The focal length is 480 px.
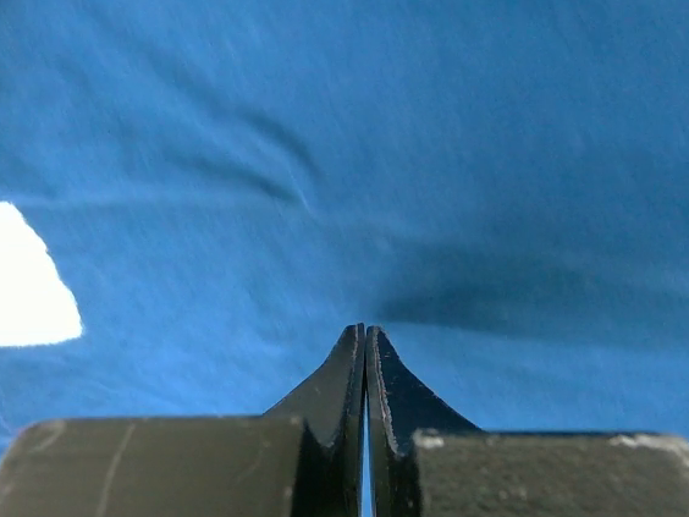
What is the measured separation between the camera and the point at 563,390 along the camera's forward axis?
15.2 centimetres

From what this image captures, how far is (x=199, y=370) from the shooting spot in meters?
0.207

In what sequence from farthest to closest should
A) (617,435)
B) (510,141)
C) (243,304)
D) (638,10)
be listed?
(243,304), (510,141), (638,10), (617,435)

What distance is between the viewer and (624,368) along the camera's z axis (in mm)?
140

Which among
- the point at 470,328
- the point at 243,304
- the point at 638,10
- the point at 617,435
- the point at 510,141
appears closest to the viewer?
the point at 617,435

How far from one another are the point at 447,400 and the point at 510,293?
0.175ft

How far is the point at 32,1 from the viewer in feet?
0.451

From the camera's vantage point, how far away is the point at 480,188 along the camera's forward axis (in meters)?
0.125

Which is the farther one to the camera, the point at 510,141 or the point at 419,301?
the point at 419,301

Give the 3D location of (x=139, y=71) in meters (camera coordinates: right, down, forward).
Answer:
(-0.057, -0.052, 0.139)

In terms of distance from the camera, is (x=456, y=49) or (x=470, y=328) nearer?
(x=456, y=49)

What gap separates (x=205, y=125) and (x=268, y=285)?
0.056 m

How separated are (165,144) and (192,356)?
0.093 metres

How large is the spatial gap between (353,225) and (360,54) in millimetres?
48

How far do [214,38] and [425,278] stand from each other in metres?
0.087

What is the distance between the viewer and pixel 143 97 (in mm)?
143

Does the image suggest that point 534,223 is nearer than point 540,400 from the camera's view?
Yes

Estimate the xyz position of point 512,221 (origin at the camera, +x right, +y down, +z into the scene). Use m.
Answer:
(0.045, -0.010, 0.127)

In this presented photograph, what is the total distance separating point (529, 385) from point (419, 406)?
89 millimetres

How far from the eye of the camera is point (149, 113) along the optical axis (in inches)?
5.72

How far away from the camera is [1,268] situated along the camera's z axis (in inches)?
8.26

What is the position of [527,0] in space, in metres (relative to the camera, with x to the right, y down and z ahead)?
(0.038, -0.054, 0.100)

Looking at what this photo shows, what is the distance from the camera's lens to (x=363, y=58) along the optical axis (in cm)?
11.7
